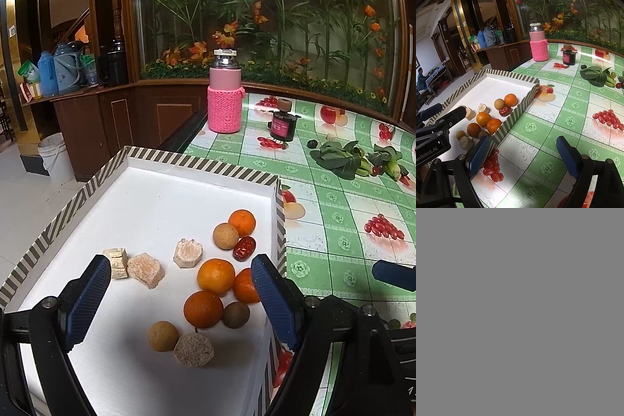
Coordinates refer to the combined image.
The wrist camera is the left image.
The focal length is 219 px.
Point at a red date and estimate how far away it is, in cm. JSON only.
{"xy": [244, 248], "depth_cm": 20.7}
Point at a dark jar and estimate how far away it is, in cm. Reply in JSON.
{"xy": [282, 124], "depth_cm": 41.8}
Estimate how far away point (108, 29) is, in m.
1.121
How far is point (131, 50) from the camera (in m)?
1.106
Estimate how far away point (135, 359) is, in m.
0.136
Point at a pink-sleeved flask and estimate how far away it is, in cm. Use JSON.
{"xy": [224, 98], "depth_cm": 41.2}
